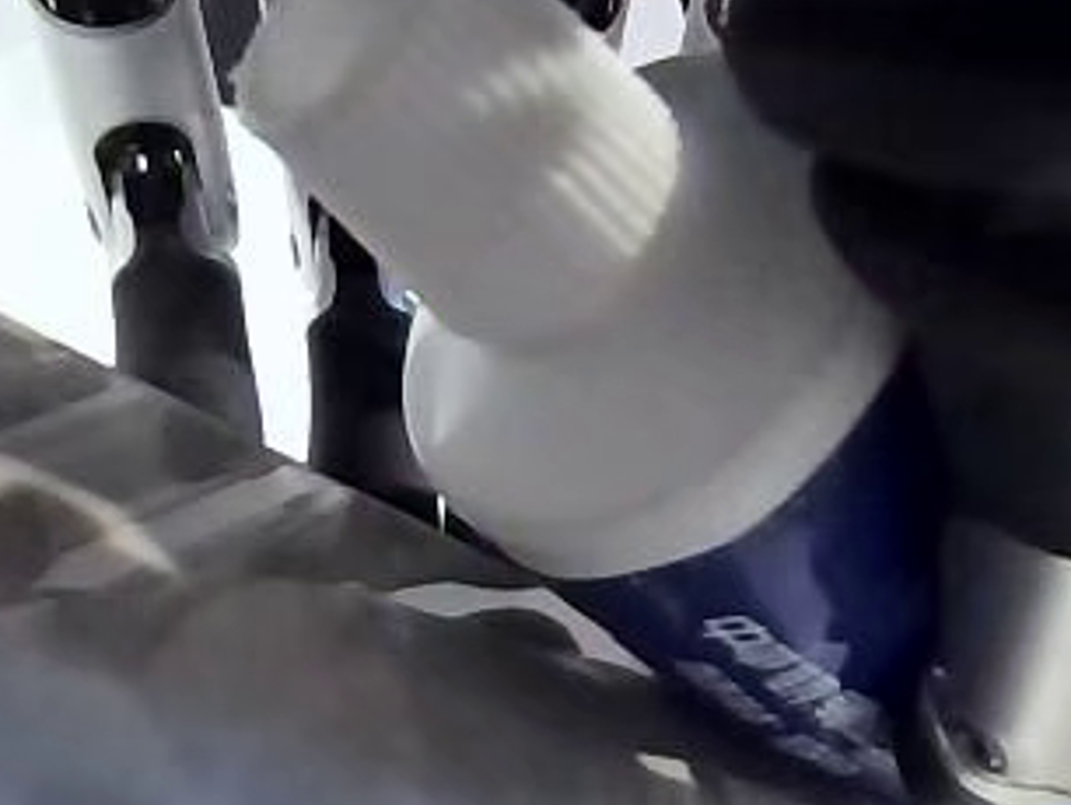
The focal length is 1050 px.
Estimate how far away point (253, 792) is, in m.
0.09
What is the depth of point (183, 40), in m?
0.11
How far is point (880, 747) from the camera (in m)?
0.08
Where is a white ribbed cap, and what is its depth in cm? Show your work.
Location: (453, 113)
Opposite edges: (356, 232), (569, 13)
Size in pixels = √((569 − 356)² + (232 − 13)²) = 305 px
Real size ≈ 1.9 cm
Distance from the camera = focal length × real size / size in pixels = 1050 × 1.9 / 305 = 6.5 cm
